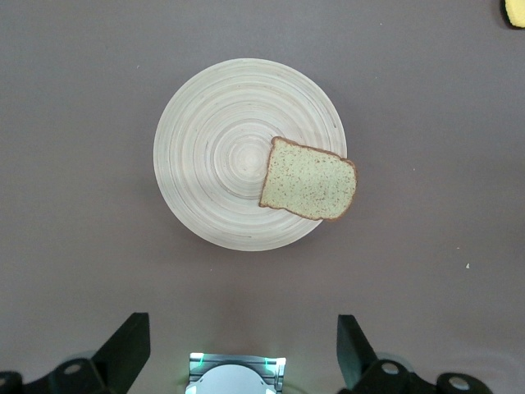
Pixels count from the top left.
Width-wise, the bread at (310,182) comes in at 138 mm.
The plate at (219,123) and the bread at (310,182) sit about 169 mm from each other.
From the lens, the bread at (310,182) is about 492 mm away.
